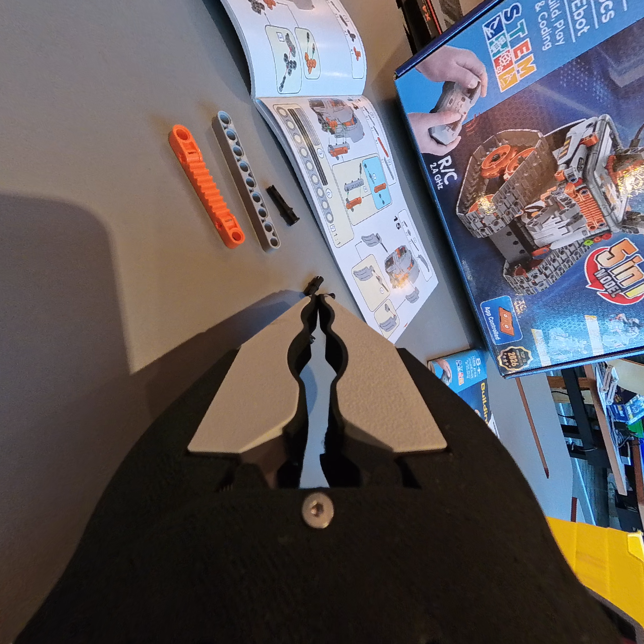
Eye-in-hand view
From where this photo was taken, how far away is the longer black pin located at (282, 205) in m?
0.156 m

From where this photo was taken, how far away is the open instruction booklet located at (348, 195) in m?
0.196 m

From where this photo was taken, how far away is the grey holed beam located at (245, 179) in m?
0.139 m

From where this photo was taken, how far away is the orange toothed beam located at (205, 186) in m?
0.126 m

From where this photo was taken, how far away is the blue toy box located at (543, 167) in m?
0.222 m

From where this photo was taken, how far away is the small black pin located at (314, 284) in m?
0.165 m

